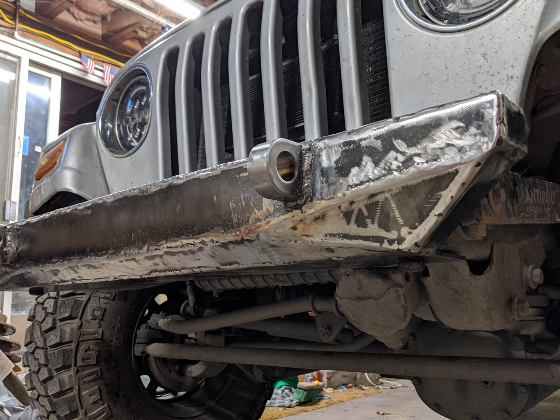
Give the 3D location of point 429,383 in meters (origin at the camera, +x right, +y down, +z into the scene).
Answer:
(0.58, 0.68, 1.99)

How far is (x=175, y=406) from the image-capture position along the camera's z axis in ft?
7.20

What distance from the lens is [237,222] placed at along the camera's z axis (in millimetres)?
1004

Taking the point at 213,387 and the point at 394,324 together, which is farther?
the point at 213,387

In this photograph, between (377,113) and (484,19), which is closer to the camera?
(484,19)

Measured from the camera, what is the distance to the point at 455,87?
1208 millimetres

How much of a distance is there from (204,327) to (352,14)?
1.14 metres

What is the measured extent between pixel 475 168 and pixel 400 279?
480 millimetres

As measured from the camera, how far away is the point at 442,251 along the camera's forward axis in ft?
3.36

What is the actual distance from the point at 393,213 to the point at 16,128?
5.77 meters

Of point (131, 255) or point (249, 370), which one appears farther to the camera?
point (249, 370)

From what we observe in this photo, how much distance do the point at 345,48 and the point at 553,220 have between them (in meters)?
0.68

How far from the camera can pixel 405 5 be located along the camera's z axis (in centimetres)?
130

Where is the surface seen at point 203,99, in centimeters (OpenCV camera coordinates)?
(-25, -36, 172)

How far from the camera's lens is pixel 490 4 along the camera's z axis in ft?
3.80

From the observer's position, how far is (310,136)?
1439mm

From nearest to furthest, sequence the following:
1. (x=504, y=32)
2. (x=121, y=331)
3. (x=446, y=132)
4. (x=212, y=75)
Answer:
(x=446, y=132) → (x=504, y=32) → (x=212, y=75) → (x=121, y=331)

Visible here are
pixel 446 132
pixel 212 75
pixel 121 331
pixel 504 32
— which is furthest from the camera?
pixel 121 331

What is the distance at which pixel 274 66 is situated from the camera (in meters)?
1.53

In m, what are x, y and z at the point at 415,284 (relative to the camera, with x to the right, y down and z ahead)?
(0.34, 0.19, 1.30)

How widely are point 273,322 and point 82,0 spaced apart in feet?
18.7

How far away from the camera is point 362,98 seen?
1.37 metres

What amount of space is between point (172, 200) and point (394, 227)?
0.50m
